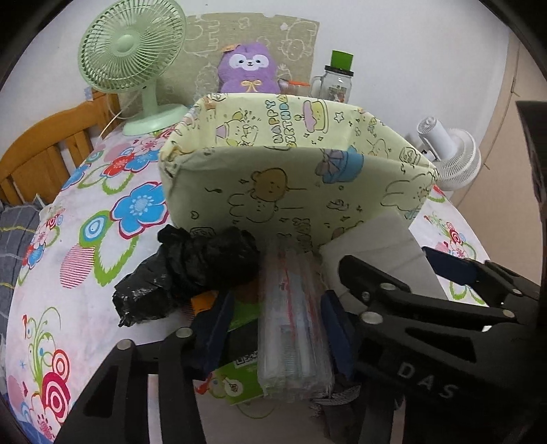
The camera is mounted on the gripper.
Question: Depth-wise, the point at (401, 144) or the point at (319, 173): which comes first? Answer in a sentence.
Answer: Weighing the point at (401, 144) against the point at (319, 173) for camera distance, the nearer is the point at (319, 173).

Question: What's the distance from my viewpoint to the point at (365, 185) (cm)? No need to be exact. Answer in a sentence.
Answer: In this image, the depth of the point at (365, 185) is roughly 12 cm.

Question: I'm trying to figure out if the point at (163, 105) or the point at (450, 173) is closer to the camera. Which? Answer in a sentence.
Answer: Comparing how far the point at (163, 105) and the point at (450, 173) are from the camera, the nearer is the point at (163, 105).

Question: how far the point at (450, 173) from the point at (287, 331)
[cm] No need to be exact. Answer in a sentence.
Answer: Measured in 3D, the distance from the point at (450, 173) to the point at (287, 331) is 79 cm.

